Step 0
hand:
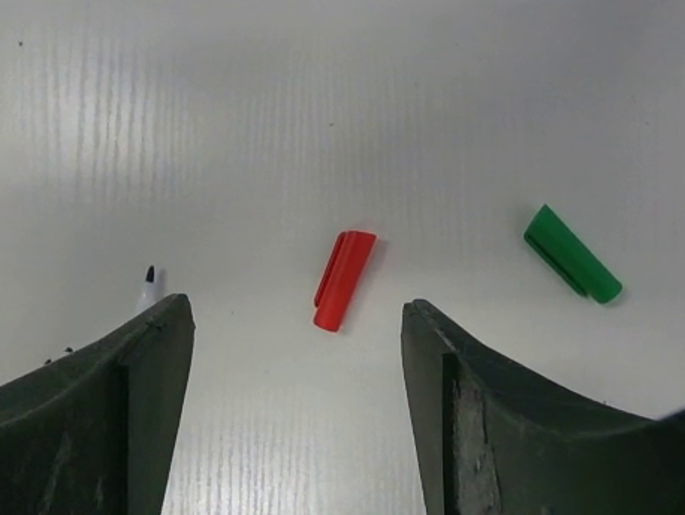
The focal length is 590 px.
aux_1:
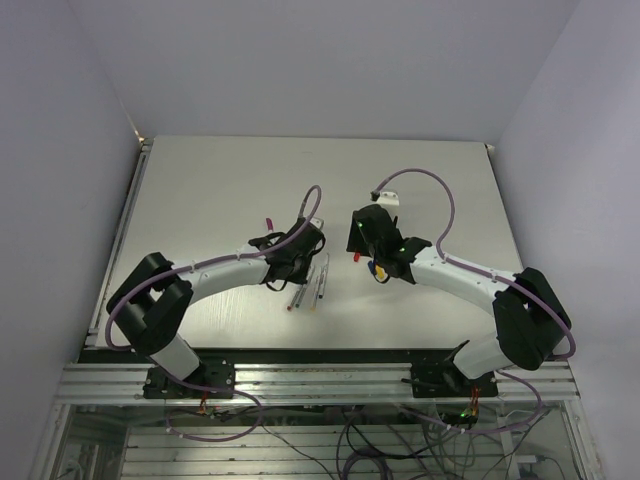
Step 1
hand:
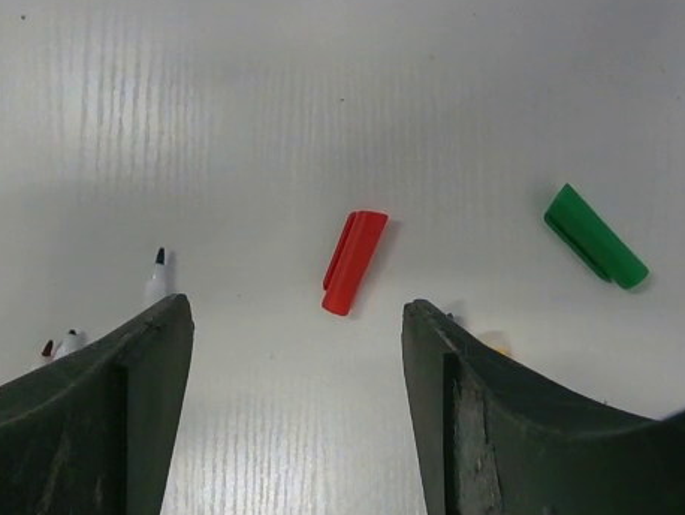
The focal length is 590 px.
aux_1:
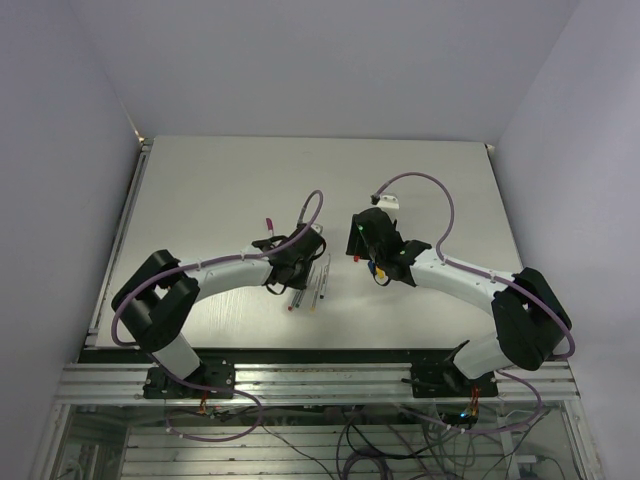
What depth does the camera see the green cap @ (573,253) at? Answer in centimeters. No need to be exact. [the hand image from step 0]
~22 centimetres
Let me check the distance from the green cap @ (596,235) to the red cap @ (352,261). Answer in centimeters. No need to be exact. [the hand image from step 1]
~9 centimetres
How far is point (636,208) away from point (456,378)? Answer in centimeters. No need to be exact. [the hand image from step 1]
~15 centimetres
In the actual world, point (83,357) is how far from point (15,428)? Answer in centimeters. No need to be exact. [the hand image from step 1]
~4 centimetres
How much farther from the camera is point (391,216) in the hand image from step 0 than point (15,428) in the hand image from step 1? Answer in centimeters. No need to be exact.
17 centimetres
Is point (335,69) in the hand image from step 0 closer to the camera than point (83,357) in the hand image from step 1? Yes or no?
no
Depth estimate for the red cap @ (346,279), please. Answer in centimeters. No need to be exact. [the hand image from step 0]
~23 centimetres
